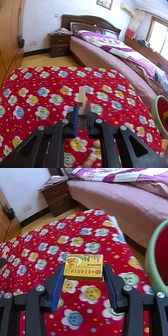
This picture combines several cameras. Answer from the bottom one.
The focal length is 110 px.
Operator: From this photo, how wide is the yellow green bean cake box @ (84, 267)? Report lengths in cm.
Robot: 3.8
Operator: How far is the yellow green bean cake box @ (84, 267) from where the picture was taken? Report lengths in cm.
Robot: 10.9
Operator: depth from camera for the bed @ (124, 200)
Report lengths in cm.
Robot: 69.8
